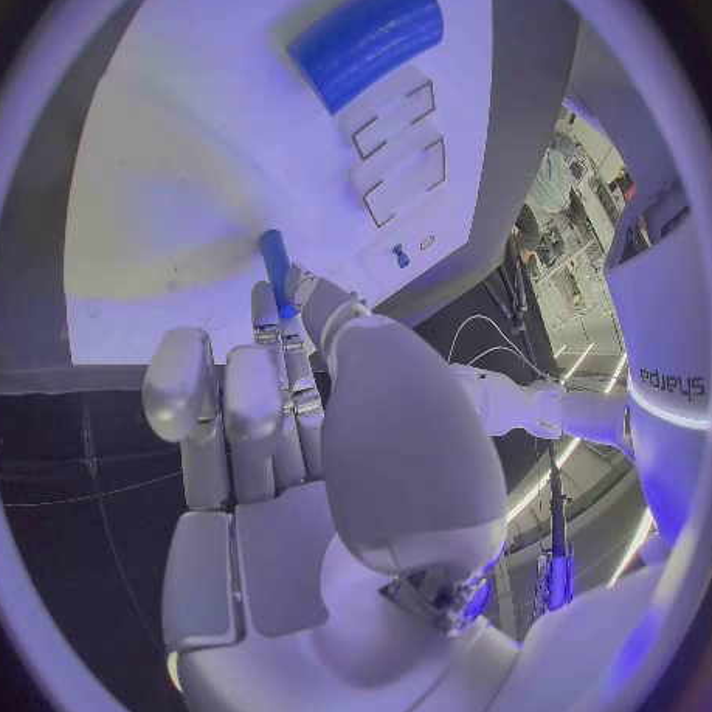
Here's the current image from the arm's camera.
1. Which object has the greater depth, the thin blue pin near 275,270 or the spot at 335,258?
The spot at 335,258.
